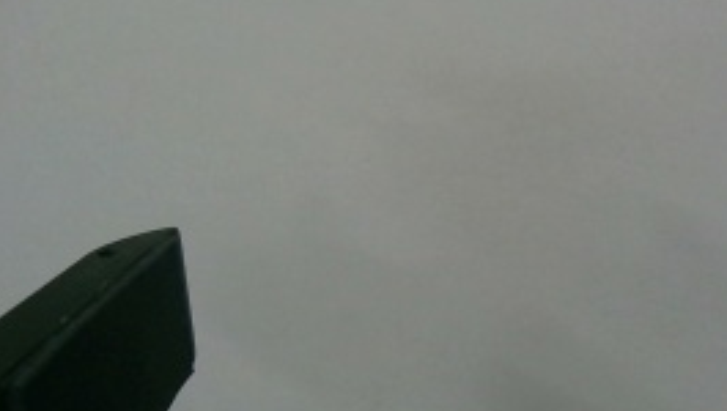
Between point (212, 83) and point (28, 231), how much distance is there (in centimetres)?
7.7

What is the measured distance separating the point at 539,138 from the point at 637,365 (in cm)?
7.5

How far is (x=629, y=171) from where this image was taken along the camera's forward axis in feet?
0.563

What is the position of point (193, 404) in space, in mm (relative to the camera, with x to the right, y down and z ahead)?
(-45, 53, 162)

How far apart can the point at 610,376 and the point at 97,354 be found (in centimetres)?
12.1

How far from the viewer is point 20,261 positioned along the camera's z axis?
196mm

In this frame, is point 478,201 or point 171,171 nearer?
point 478,201

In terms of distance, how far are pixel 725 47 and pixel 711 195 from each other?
59mm

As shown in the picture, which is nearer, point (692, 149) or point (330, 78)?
point (692, 149)

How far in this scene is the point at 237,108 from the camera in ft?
0.696

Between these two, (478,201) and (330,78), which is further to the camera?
(330,78)

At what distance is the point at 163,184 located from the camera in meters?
0.201

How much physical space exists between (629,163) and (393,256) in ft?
0.251

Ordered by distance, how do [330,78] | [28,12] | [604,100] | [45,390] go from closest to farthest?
[45,390] → [604,100] → [330,78] → [28,12]

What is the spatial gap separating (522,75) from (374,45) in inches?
2.14

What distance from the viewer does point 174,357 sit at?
0.301 feet

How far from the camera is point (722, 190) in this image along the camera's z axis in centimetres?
16.3

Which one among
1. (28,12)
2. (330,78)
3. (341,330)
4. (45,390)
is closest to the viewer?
(45,390)

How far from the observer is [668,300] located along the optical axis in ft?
0.495

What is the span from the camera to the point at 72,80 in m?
0.233

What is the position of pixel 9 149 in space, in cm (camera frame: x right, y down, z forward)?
(-12.2, -1.9, 22.1)

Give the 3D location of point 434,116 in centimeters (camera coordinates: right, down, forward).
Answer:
(2.4, -2.9, 19.5)

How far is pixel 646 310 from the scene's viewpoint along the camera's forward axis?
0.151m
